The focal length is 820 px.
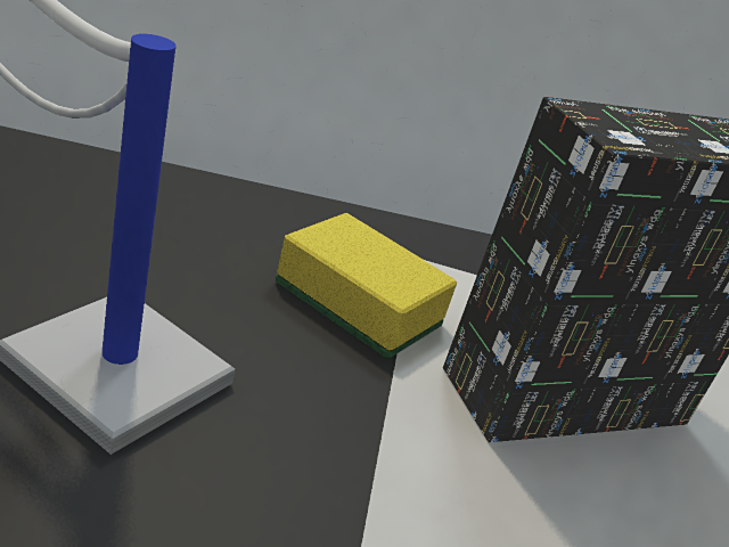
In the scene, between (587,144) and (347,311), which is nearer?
(587,144)

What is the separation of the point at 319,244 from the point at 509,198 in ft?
0.491

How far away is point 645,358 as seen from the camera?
50.4 centimetres

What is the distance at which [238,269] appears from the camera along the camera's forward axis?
597 millimetres

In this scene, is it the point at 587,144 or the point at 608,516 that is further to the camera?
the point at 608,516

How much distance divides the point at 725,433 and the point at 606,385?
0.126 m

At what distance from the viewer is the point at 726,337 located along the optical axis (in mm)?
520

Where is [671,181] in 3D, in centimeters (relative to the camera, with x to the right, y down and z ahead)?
(15.9, -4.8, 42.2)

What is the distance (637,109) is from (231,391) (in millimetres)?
289

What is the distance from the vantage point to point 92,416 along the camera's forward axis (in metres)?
0.424

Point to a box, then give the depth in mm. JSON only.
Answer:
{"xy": [624, 268], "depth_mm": 449}

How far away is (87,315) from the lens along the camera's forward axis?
49.0 cm

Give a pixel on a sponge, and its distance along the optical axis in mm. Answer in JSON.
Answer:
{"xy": [365, 283], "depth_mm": 543}

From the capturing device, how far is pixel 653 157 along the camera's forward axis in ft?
1.342

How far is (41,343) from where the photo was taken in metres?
0.460

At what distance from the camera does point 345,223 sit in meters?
0.605

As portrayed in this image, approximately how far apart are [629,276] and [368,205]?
56.0cm

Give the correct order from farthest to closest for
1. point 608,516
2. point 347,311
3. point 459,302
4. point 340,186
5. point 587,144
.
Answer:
1. point 340,186
2. point 459,302
3. point 347,311
4. point 608,516
5. point 587,144

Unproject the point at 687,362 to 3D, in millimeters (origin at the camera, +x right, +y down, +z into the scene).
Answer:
(207, 57, 522)
